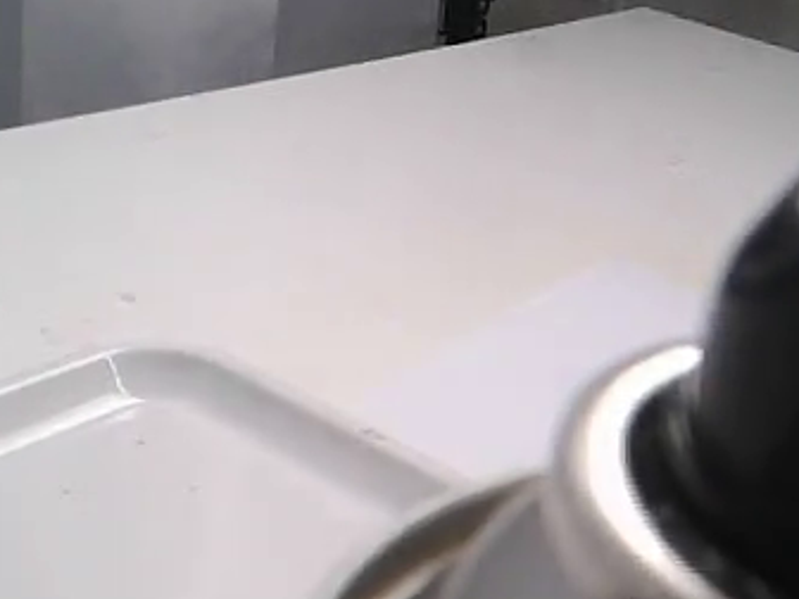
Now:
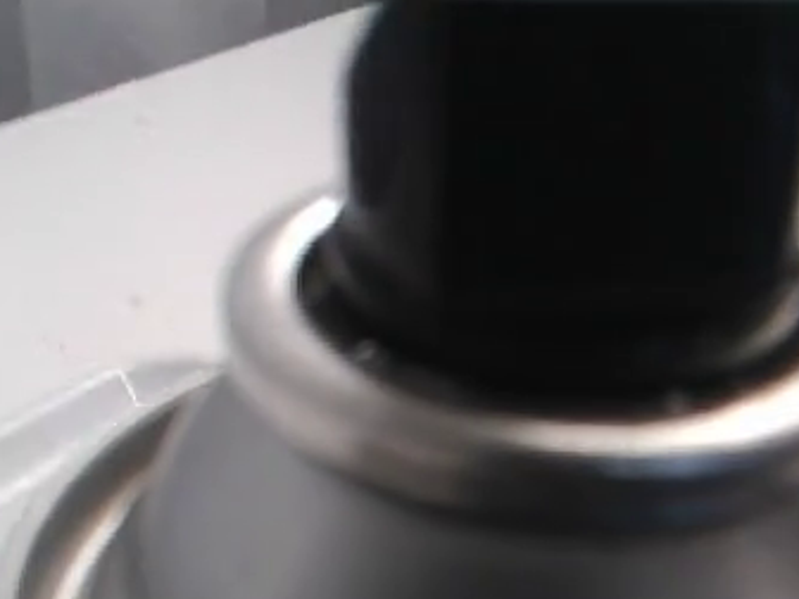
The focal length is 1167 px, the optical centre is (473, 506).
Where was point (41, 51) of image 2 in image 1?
[42, 66]
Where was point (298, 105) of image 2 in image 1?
[297, 139]
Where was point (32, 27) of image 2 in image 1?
[35, 41]
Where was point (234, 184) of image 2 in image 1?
[224, 203]
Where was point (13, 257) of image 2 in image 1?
out of view
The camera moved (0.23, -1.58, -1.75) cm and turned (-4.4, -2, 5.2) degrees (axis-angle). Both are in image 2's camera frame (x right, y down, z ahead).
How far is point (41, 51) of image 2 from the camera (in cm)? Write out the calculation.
Same point in image 1: (42, 66)
Lens distortion: small
With the camera's turn undone = (42, 66) rotated by (4.4, 2, -5.2) degrees = (32, 7)
Shift in y = 7 − 51 = -44 px
Pixels from centre = 7 − 506 = -499 px
Depth = (focal length × move down − pixels from centre × move ahead) ÷ shift = (1167 × (-1.58) − (-499) × (-1.75)) ÷ (-44) = (-1843.86 − 873.25) ÷ (-44) = -2717.11 ÷ (-44) = 61.8 cm
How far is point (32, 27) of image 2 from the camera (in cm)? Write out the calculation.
Same point in image 1: (35, 41)
Lens distortion: small
With the camera's turn undone = (35, 41) rotated by (4.4, 2, -5.2) degrees = (22, -18)
Shift in y = -18 − 27 = -45 px
Pixels from centre = -18 − 506 = -524 px
Depth = (focal length × move down − pixels from centre × move ahead) ÷ shift = (1167 × (-1.58) − (-524) × (-1.75)) ÷ (-45) = (-1843.86 − 917) ÷ (-45) = -2760.86 ÷ (-45) = 61.4 cm
